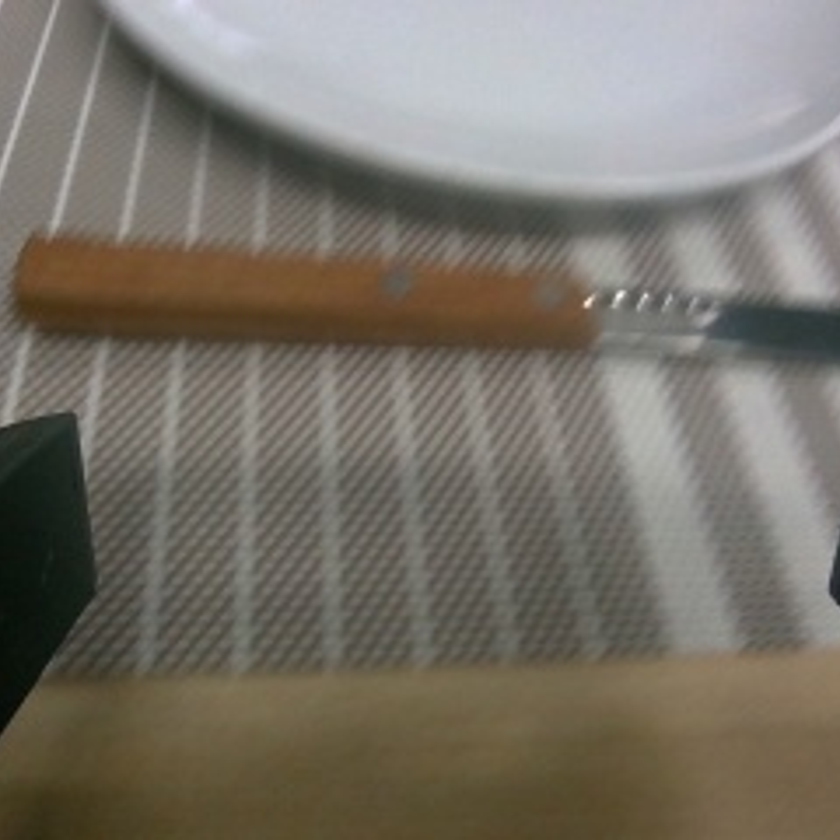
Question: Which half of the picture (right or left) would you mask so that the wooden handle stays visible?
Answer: right

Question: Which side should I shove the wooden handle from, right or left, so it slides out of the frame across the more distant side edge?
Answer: left

